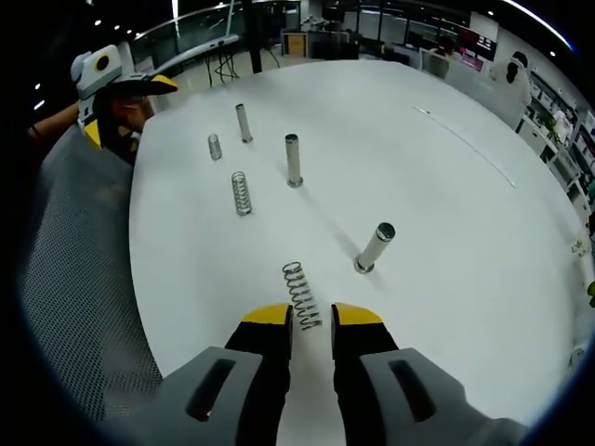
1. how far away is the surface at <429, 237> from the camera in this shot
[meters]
~0.164 meters
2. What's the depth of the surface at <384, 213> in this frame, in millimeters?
~181 millimeters
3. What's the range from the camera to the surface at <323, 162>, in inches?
~8.8 inches
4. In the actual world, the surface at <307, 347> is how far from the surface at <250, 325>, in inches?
~2.4 inches
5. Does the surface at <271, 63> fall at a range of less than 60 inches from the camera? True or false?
False
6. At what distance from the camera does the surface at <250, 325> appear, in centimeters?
~8.2 centimeters
